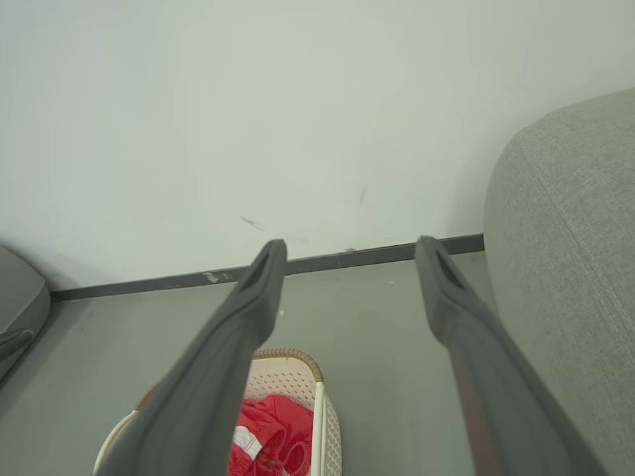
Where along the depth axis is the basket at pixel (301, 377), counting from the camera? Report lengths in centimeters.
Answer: approximately 48.2cm
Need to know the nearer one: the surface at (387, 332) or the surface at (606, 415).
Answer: the surface at (606, 415)
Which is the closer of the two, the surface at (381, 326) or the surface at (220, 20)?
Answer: the surface at (220, 20)
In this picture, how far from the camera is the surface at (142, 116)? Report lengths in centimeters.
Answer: approximately 58.5cm
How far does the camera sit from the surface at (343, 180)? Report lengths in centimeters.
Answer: approximately 60.0cm
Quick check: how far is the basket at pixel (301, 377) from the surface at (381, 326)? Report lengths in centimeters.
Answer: approximately 19.8cm
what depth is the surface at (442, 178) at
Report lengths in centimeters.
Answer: approximately 55.7cm
